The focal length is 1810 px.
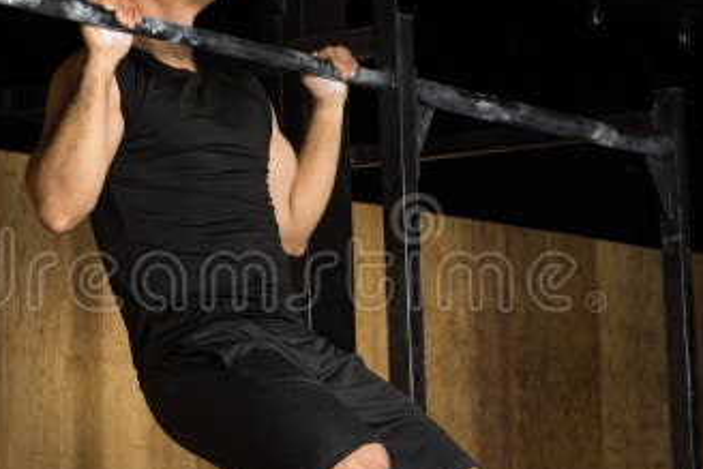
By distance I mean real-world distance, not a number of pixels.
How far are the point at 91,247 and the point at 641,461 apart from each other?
2.68m

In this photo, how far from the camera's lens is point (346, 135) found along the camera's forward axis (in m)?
4.05

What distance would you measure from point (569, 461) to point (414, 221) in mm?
2381

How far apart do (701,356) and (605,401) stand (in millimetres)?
743

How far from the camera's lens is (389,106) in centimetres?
334

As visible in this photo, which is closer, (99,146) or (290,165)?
(99,146)

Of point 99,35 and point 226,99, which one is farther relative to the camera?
point 226,99

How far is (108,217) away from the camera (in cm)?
310

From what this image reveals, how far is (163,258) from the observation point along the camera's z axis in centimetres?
306

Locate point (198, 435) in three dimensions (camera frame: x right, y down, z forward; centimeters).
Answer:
(-25, 33, 294)

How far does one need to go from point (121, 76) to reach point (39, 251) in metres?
0.60

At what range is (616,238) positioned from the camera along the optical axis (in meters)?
7.28

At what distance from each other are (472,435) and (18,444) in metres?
1.79

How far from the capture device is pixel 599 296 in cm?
567

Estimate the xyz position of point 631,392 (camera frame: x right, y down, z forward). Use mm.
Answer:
(899, 511, 5870)

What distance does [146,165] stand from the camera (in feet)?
10.3

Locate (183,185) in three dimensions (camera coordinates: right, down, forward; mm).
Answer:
(-292, -86, 3141)

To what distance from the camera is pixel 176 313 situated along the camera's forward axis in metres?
3.04

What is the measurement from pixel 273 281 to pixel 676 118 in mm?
1433

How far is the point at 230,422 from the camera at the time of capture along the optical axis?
113 inches
